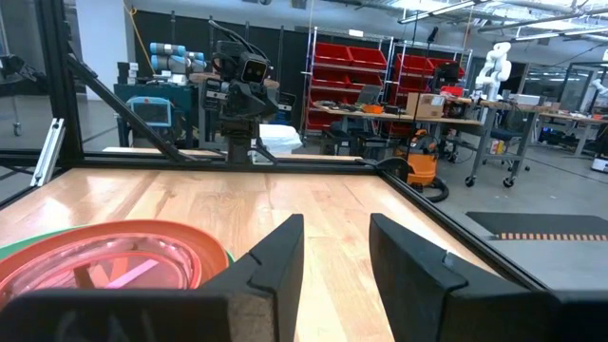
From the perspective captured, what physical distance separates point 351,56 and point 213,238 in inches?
176.97

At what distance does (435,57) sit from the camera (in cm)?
497.7

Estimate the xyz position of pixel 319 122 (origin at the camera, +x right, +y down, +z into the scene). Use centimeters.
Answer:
(20.3, -72.8, 442.1)

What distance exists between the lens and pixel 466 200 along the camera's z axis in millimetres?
3155

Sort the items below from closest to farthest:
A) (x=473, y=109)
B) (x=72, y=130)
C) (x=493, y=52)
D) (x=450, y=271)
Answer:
(x=450, y=271), (x=72, y=130), (x=493, y=52), (x=473, y=109)

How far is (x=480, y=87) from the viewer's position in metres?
3.393

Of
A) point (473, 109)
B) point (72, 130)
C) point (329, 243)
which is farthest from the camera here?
point (473, 109)

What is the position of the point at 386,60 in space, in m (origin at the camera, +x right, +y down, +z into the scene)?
(1.207, -1.686, 4.595)

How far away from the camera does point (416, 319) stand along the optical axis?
0.230 ft

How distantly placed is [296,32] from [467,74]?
304.1 cm

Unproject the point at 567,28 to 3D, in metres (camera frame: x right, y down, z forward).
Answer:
(4.498, -2.471, 5.240)

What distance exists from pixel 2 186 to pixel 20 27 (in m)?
4.788

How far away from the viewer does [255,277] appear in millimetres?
62

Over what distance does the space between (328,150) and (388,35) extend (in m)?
2.821

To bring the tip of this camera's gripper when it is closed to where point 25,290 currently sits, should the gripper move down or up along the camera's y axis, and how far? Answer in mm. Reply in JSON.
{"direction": "down", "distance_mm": 81}

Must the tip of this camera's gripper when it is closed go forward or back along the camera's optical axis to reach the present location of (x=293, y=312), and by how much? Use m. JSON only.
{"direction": "back", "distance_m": 0.029}

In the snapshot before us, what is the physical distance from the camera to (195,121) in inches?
121.32

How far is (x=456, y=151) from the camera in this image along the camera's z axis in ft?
14.959

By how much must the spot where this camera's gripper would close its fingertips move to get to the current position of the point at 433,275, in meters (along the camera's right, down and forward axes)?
(0.016, 0.003, -0.046)

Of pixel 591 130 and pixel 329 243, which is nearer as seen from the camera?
pixel 329 243

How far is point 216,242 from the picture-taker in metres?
0.342

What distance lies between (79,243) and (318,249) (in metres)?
0.290

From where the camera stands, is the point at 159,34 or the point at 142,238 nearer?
the point at 142,238

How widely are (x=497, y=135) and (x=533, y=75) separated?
2.772 meters

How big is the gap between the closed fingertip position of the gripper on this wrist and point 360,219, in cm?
46.4

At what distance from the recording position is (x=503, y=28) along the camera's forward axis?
537.0 centimetres

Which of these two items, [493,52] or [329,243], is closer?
[329,243]
